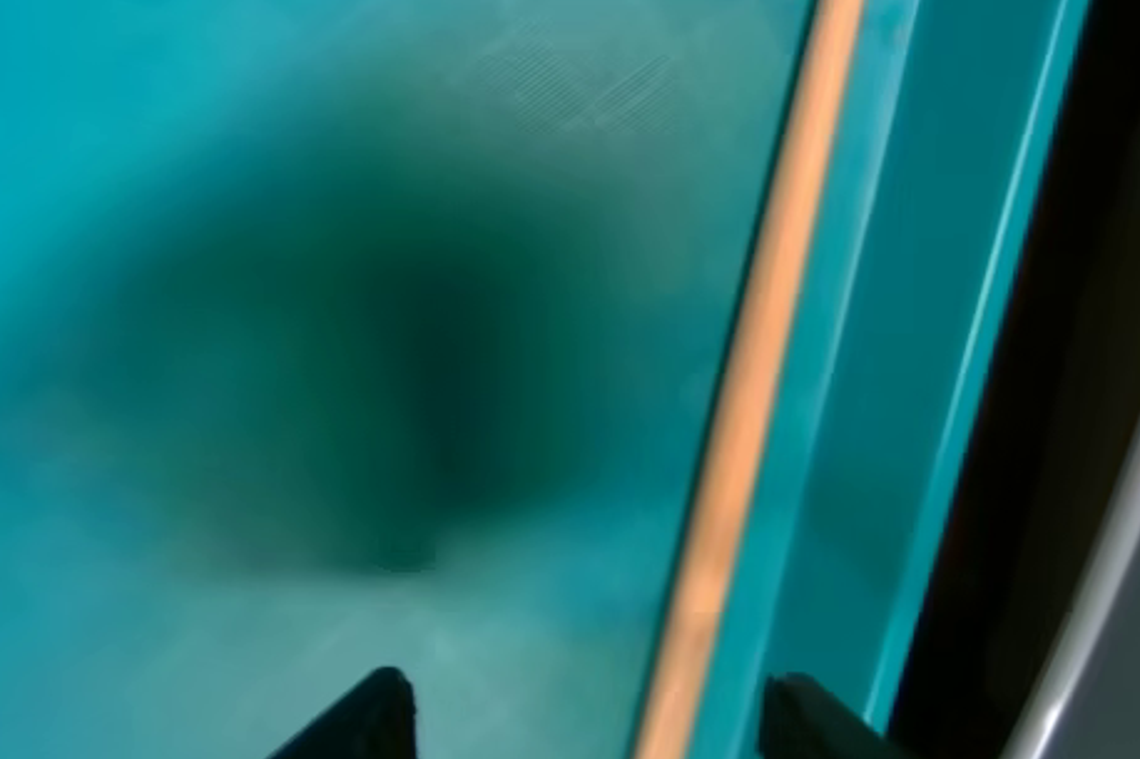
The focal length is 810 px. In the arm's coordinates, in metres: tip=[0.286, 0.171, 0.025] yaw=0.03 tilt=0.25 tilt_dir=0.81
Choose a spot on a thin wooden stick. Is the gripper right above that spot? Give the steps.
Thin wooden stick: pixel (747, 396)
Spot straight below the gripper: (551, 594)
Gap right in the image ≈ 0.030 m
Gap up in the image ≈ 0.031 m
Image right, in the arm's axes = (cos(yaw), sin(yaw)) = (cos(0.03), sin(0.03)) = (1.000, 0.030)
Image up, in the arm's axes = (-sin(yaw), cos(yaw)) = (-0.030, 1.000)
Move = gap right · image right + gap up · image up = 0.030 · (1.000, 0.030) + 0.031 · (-0.030, 1.000) = (0.029, 0.032) m
Target = tip + move = (0.286, 0.171) + (0.029, 0.032) = (0.315, 0.203) m
Length of the move = √(0.029² + 0.032²) = 0.043 m
Lined up (within 0.02 m)? 0.043 ≥ 0.02, so no
